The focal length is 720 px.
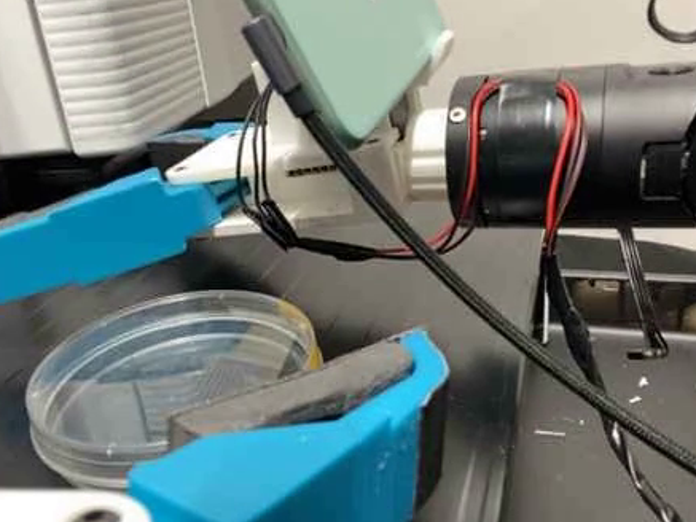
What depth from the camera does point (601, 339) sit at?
1.819 feet

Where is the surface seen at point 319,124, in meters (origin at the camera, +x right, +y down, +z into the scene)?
(-0.007, -0.033, 0.176)

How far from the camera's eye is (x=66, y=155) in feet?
1.431

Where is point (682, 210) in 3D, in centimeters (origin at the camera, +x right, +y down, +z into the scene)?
(10.5, -1.6, 22.9)

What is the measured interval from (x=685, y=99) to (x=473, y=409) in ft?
0.374

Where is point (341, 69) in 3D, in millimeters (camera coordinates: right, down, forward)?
(-2, -52, 195)

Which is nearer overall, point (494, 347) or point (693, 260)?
point (494, 347)

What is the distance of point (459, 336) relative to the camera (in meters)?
0.270

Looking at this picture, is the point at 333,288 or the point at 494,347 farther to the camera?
the point at 333,288

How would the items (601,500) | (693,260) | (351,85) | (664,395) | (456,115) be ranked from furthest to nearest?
(693,260) > (664,395) > (601,500) > (456,115) > (351,85)

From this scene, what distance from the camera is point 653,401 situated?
47.8cm

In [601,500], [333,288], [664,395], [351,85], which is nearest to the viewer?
[351,85]

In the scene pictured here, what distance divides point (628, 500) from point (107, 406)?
0.973 feet

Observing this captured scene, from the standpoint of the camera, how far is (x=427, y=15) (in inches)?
11.19

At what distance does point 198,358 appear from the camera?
0.253 meters

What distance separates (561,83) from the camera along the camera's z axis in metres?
0.234

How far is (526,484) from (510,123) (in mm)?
255

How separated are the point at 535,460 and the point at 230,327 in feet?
0.812

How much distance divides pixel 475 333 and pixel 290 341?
0.071m

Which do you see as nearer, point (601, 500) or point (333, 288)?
point (333, 288)

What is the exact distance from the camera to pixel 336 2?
208mm

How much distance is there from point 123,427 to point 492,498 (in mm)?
112

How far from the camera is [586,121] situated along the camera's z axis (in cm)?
22.7
